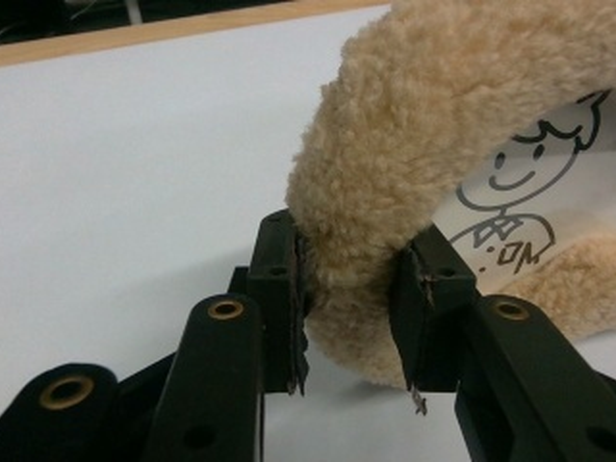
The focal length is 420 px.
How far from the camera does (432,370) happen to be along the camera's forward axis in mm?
80

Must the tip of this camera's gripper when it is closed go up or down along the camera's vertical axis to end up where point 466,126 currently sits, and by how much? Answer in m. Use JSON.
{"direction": "up", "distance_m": 0.027}

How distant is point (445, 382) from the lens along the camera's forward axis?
0.265 ft

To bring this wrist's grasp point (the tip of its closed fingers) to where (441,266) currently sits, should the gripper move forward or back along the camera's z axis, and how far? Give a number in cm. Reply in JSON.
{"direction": "back", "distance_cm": 3.6}

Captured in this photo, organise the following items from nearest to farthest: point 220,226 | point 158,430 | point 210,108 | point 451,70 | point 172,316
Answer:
point 158,430, point 451,70, point 172,316, point 220,226, point 210,108

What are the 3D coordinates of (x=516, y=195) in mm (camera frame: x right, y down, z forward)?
(57, -10, 115)

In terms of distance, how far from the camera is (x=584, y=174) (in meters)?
0.117

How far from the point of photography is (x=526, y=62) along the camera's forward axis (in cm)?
7.5

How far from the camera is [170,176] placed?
23.1 centimetres

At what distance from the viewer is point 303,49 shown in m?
0.336

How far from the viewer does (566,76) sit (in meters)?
0.077

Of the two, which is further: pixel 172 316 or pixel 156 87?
pixel 156 87

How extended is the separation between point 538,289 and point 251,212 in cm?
13.4

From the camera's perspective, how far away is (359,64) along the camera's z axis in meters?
0.081

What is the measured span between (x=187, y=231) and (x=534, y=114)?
0.164m

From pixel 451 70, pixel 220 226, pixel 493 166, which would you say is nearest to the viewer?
pixel 451 70

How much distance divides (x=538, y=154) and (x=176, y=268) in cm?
15.1

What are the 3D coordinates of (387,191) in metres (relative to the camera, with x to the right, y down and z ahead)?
(0.016, -0.008, 0.083)

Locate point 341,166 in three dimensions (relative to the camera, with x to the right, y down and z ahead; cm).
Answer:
(0.7, -1.3, 8.4)

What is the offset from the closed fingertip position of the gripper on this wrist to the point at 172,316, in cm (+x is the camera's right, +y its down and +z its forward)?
(-6.6, 2.9, 6.2)

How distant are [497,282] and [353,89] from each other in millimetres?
103

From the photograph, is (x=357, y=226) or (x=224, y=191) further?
(x=224, y=191)

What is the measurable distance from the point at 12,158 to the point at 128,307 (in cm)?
13.0

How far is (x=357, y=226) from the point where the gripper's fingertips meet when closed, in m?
0.028

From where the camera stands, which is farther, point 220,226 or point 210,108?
point 210,108

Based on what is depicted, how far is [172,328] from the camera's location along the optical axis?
0.172 meters

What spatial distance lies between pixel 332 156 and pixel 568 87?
0.046m
